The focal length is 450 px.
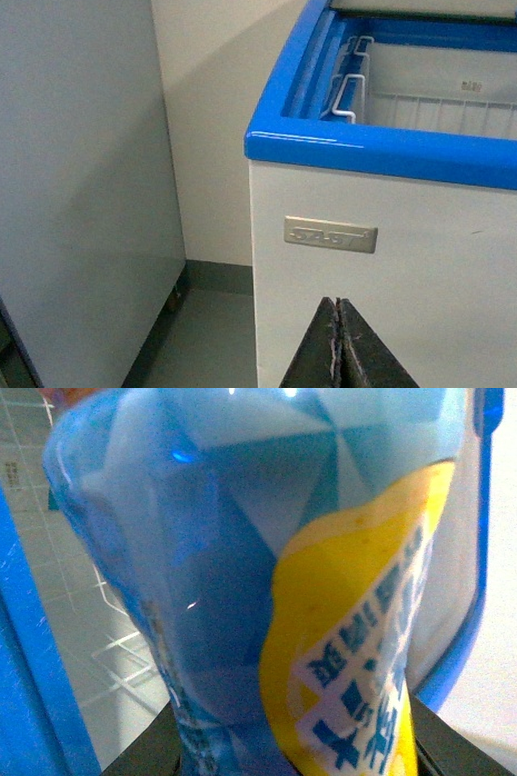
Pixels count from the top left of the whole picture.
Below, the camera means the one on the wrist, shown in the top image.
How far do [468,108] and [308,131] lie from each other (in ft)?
1.781

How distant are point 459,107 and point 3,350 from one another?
2.462 ft

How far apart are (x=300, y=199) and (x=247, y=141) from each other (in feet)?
0.185

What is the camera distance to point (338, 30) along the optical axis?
1.608ft

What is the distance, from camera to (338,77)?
19.53 inches

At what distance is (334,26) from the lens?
48.1 cm

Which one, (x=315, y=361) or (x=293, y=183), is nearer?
(x=315, y=361)

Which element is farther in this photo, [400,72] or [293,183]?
[400,72]

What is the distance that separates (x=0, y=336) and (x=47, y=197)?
0.178 metres

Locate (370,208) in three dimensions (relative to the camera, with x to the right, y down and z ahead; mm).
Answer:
(79, 10, 309)

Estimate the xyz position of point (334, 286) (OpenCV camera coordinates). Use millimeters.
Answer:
(61, 74, 351)

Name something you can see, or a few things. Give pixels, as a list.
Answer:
- grey floor (206,360)
- tall grey cabinet (50,170)

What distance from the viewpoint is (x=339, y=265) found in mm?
340

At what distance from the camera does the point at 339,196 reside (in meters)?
0.311

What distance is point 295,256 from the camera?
34.6 cm

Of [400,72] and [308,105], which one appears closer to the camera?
[308,105]

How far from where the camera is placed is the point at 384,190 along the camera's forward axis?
0.300 metres

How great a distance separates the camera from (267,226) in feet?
1.113
